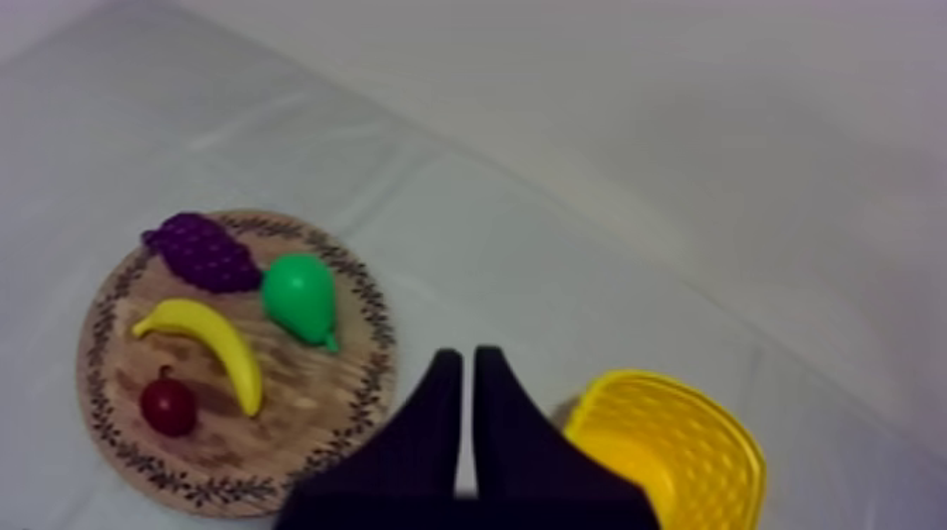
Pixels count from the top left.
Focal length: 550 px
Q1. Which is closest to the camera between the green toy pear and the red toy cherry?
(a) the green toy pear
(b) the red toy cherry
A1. b

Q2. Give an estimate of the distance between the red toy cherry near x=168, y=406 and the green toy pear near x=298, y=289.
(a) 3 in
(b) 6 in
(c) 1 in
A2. b

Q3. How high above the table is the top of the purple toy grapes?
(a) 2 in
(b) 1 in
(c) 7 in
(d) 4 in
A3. a

